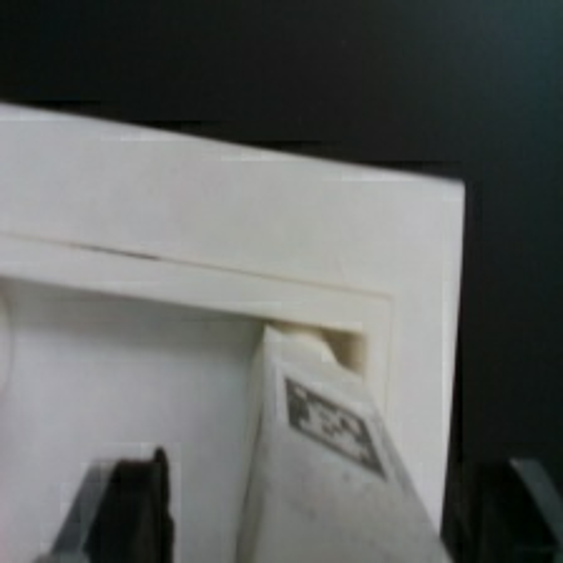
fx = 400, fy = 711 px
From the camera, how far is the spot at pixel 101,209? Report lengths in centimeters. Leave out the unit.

11

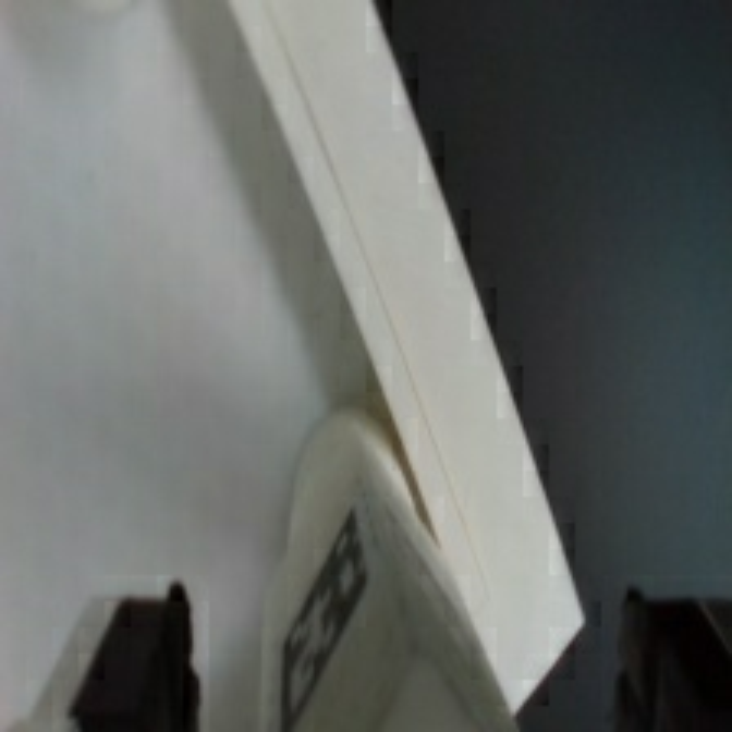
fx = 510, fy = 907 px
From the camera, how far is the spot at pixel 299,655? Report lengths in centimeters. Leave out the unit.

9

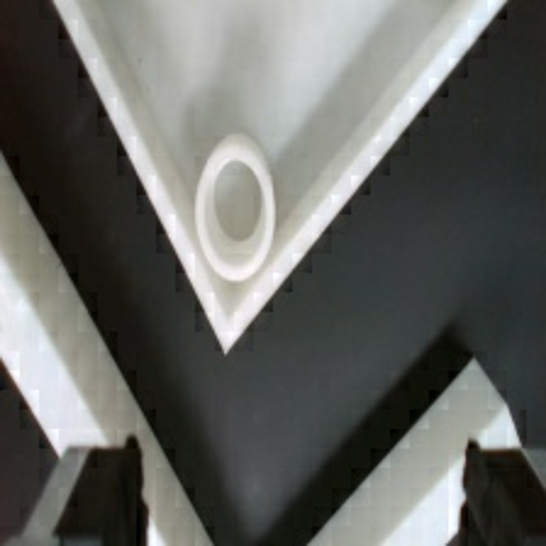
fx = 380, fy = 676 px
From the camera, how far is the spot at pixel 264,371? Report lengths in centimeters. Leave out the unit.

20

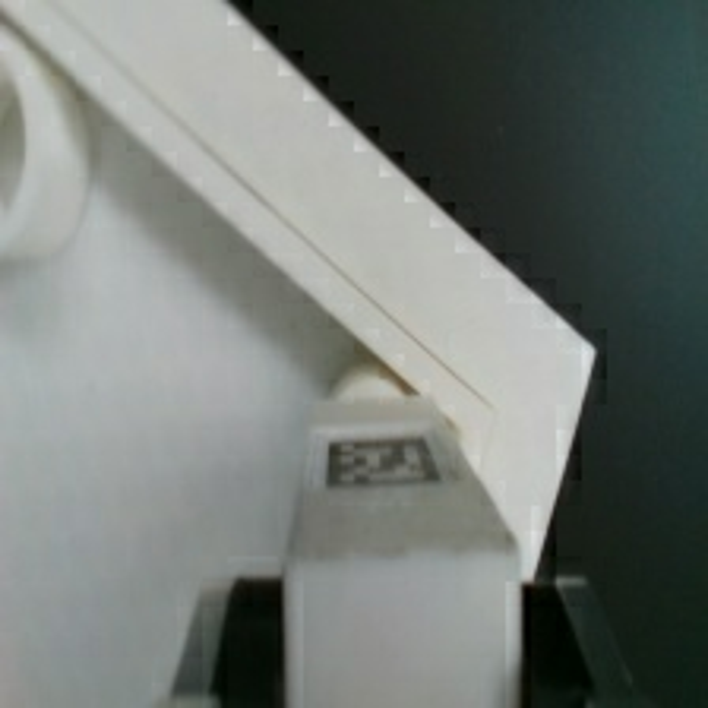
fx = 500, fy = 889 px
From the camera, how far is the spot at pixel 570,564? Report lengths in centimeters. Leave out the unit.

17

